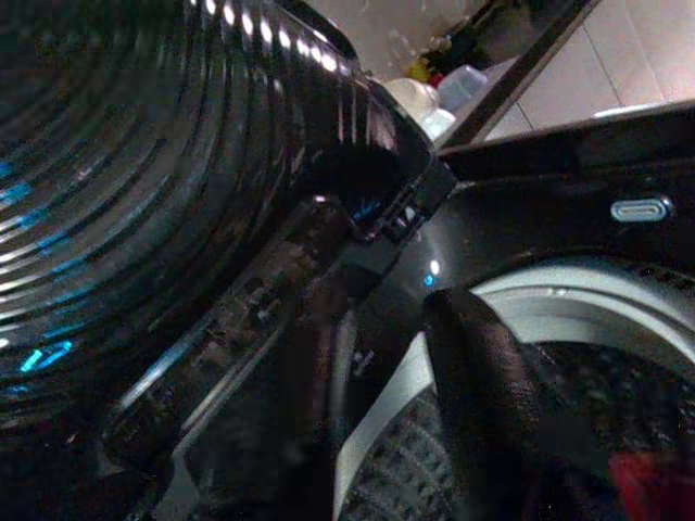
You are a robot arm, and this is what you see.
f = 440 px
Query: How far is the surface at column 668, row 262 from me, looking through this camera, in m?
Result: It's about 0.33 meters away.
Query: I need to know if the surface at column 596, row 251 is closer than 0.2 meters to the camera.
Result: No
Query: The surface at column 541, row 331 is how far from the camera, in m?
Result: The depth is 0.45 meters.
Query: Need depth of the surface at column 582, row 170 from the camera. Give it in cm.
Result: That's 35 centimeters.
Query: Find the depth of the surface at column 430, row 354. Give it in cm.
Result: Somewhere near 9 centimeters.
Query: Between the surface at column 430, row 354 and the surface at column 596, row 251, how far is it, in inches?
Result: They're about 13 inches apart.
